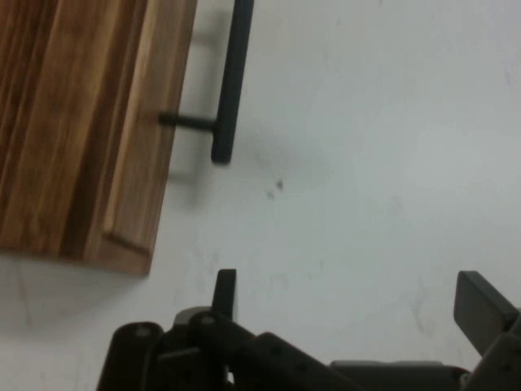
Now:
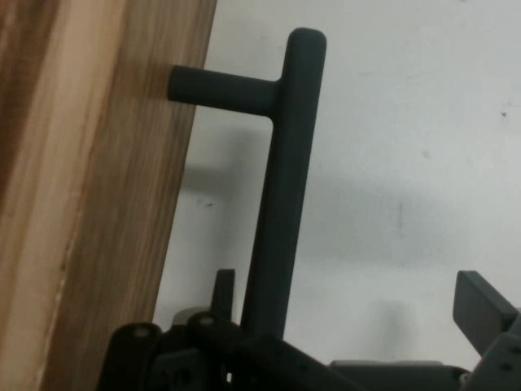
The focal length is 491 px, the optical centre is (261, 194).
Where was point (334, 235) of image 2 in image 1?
[295, 67]
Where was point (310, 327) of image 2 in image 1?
[283, 114]
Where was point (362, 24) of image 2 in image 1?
out of view
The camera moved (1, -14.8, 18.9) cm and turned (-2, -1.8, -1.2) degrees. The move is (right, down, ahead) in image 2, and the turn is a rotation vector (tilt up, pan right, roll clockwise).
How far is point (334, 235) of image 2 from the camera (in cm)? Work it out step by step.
Match in image 1: (295, 67)
Lens distortion: small
With the camera's turn undone = (295, 67) rotated by (2, 1.8, 1.2) degrees = (314, 49)
Shift in y = 49 - 235 = -186 px
Pixels from centre = 49 - 194 = -145 px
Depth = (focal length * move down - pixels from centre * move ahead) / shift = (491 * (-14.8) - (-145) * 18.9) / (-186) = (-7266.8 - (-2740.5)) / (-186) = -4526.3 / (-186) = 24.3 cm
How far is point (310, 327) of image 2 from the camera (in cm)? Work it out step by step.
Match in image 1: (283, 114)
Lens distortion: small
With the camera's turn undone = (283, 114) rotated by (2, 1.8, 1.2) degrees = (301, 97)
Shift in y = 97 - 327 = -230 px
Pixels from centre = 97 - 194 = -97 px
Depth = (focal length * move down - pixels from centre * move ahead) / shift = (491 * (-14.8) - (-97) * 18.9) / (-230) = (-7266.8 - (-1833.3)) / (-230) = -5433.5 / (-230) = 23.6 cm
